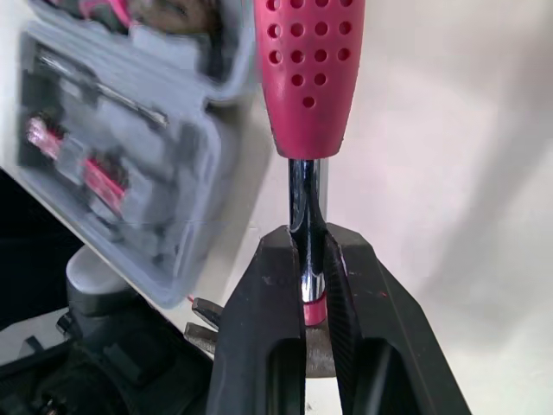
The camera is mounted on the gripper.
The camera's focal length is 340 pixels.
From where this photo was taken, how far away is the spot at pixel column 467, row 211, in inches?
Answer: approximately 5.1 inches
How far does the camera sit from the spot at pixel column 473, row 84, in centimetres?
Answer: approximately 11.9 centimetres
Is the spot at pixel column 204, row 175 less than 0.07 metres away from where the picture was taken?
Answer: no
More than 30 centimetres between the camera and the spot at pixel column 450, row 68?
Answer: no
